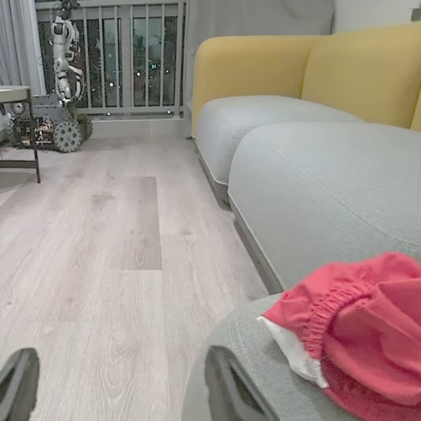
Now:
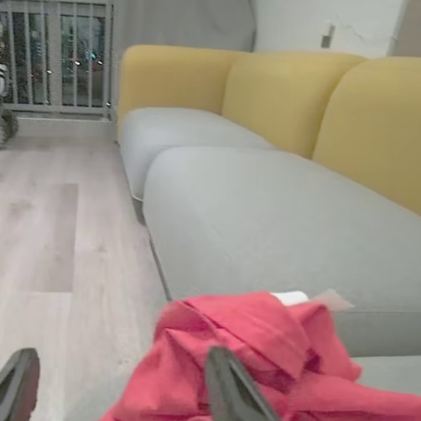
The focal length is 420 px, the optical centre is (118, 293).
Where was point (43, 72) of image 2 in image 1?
[115, 76]
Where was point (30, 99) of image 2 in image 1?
[103, 103]
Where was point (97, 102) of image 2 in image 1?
[168, 101]
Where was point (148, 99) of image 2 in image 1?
[224, 89]
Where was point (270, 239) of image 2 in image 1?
[387, 190]
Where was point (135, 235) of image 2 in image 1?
[218, 218]
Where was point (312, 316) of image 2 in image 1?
moved
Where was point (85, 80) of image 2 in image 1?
[156, 80]
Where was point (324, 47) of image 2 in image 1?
[414, 20]
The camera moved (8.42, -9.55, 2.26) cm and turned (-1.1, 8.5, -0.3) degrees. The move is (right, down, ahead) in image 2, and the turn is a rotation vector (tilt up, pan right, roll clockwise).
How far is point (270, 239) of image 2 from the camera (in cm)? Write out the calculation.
Same point in image 1: (387, 190)
Lens distortion: small
Corrected for the turn = (387, 190) rotated by (1.1, -8.5, 0.3) degrees = (308, 191)
Shift in y = 191 - 239 = -48 px
Pixels from centre = 191 - 293 = -102 px
Depth = (focal length * move down - pixels from centre * move ahead) / shift = (420 * (-9.55) - (-102) * 2.26) / (-48) = (-4011 - (-230.52)) / (-48) = -3780.48 / (-48) = 78.8 cm
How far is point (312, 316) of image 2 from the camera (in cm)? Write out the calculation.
Same point in image 1: it moved, so can't triangulate
Depth ≈ 26.4 cm
